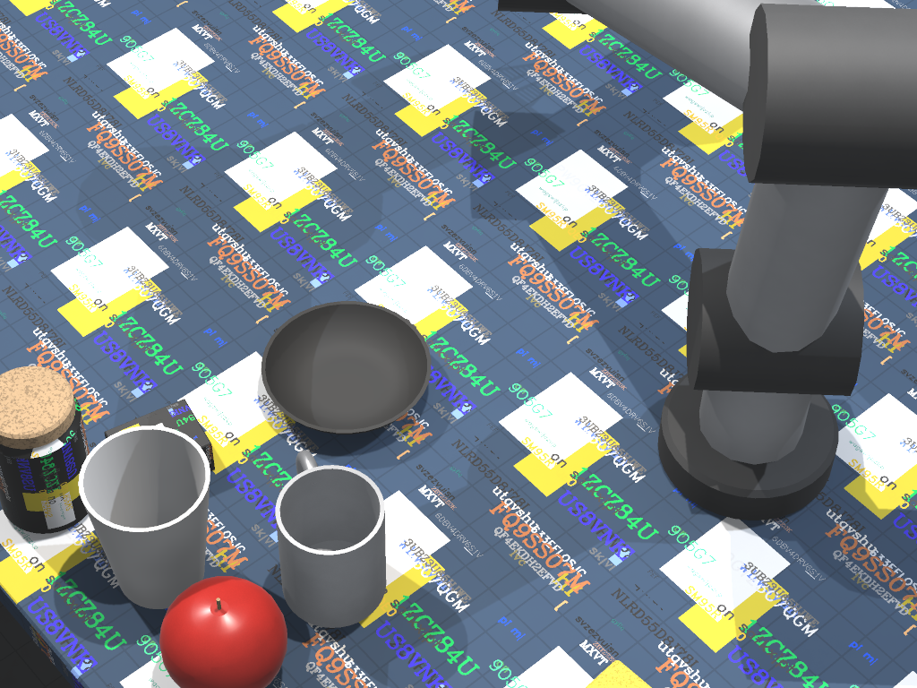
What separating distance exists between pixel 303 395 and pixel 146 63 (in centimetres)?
39.3

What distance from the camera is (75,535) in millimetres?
1383

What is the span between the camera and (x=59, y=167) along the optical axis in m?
1.612

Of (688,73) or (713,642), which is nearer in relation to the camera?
(688,73)

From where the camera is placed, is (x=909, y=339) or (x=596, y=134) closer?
(x=909, y=339)

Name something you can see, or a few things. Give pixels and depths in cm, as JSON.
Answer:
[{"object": "mug", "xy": [331, 524], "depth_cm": 136.4}, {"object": "cup", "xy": [148, 496], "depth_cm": 134.8}]

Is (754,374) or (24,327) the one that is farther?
(24,327)

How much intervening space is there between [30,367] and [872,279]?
65.1cm

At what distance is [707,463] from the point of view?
1388 mm

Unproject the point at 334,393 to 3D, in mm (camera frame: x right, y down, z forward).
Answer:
(-91, 37, 1462)

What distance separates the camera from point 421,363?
1.461 metres

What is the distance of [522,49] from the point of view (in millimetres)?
1712

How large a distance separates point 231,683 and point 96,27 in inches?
27.46

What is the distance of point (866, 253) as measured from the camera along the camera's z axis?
5.140ft

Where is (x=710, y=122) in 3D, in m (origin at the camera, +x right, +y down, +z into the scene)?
(0.211, -0.185, 1.658)

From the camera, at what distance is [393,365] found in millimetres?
1478

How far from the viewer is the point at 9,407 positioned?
1310mm

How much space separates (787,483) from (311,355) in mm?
365
